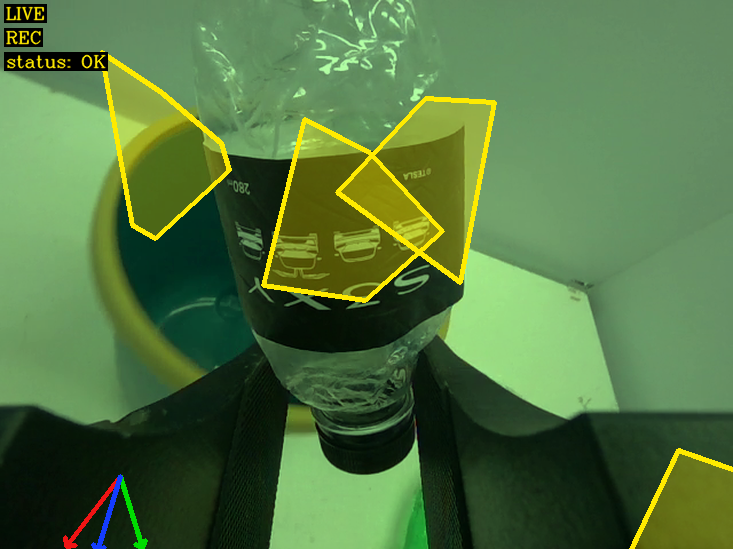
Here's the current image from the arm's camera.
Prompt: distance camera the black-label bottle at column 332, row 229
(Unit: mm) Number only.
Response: 81

